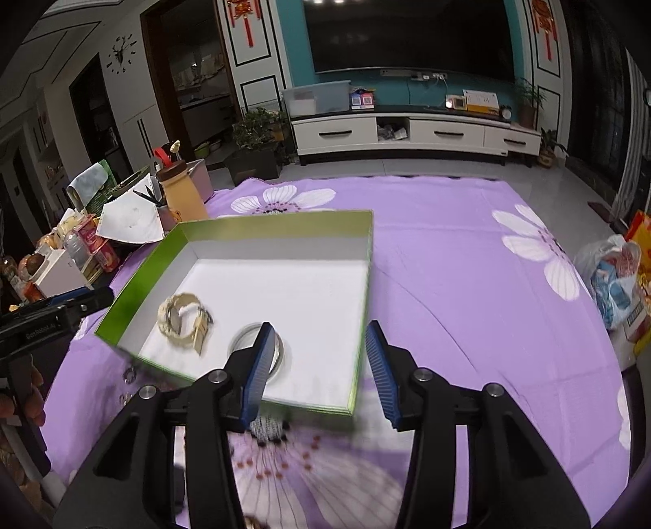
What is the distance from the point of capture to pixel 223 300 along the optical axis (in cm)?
29.7

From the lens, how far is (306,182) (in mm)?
523

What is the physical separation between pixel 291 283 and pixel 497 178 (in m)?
1.803

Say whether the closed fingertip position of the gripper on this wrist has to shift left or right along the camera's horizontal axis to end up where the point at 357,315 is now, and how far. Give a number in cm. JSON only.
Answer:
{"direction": "right", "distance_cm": 3.6}

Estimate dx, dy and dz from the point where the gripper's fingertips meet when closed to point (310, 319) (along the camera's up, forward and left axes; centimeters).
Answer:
(-2.0, 12.8, 1.3)

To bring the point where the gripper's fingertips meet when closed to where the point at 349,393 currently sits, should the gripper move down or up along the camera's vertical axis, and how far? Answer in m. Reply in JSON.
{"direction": "down", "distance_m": 0.072}

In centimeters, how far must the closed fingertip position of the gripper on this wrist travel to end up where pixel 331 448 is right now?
11.2

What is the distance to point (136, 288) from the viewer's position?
0.250 m

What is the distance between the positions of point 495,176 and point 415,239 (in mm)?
1657

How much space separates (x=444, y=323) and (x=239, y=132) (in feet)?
6.729

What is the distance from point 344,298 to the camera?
10.70 inches

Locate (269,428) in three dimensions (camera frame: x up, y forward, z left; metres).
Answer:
(-0.139, 0.176, 0.045)

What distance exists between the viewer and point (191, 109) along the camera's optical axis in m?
2.384

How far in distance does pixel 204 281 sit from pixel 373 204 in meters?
0.299

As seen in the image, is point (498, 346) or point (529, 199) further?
point (529, 199)

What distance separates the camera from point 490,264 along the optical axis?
0.886 feet

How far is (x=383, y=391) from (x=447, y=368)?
15.0 centimetres

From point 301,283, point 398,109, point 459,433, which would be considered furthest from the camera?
point 398,109

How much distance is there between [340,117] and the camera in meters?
1.536

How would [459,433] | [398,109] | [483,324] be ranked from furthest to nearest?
[398,109], [483,324], [459,433]

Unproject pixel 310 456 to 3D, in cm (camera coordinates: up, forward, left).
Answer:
(-15.2, 15.5, 0.9)

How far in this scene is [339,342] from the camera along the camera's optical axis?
0.757 ft

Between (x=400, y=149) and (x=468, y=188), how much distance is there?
1.458 meters

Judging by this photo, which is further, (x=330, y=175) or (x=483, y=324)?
(x=330, y=175)

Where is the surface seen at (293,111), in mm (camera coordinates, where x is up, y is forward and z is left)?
(1107, 1565, 205)

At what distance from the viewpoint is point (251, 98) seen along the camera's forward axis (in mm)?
1741

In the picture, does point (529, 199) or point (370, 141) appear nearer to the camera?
point (529, 199)
